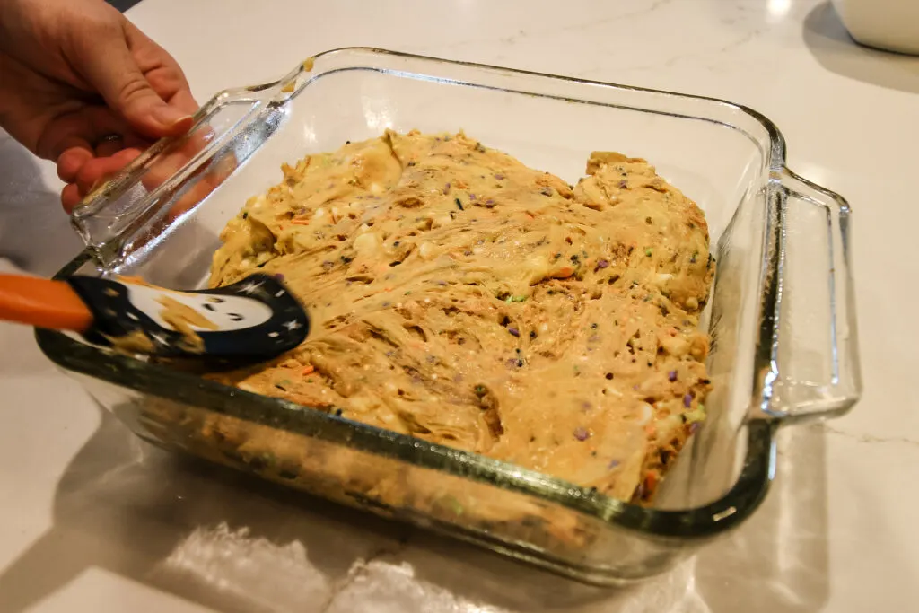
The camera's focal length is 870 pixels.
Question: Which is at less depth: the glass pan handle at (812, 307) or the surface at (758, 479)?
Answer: It's the surface at (758, 479).

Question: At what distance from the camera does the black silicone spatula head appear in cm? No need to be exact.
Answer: I'd say 25 cm.

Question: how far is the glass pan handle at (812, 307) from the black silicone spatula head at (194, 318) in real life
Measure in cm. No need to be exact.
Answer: About 18 cm apart.

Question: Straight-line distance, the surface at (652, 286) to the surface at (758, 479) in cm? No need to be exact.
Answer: Best guess: 8 cm.

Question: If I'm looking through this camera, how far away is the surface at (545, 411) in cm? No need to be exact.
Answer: The camera is 24 cm from the surface at (545, 411).

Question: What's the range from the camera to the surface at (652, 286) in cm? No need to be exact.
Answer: 27 cm, roughly.

